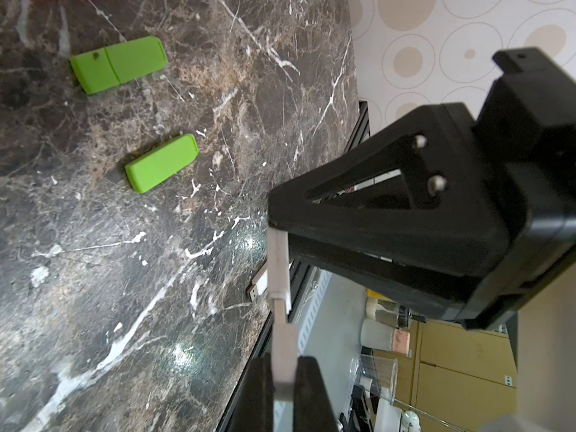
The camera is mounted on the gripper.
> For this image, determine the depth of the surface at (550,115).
It's 8.7 centimeters away.
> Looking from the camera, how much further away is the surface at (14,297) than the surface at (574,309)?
About 4.5 centimeters further away.
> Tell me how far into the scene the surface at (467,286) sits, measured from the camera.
Maybe 11.8 centimeters.
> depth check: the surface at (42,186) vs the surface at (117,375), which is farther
The surface at (117,375) is the farther one.
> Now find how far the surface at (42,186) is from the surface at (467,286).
I'd say 19.4 centimeters.
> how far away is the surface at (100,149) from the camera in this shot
The camera is 16.9 centimeters from the surface at (100,149).
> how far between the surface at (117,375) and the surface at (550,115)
24.2 centimeters
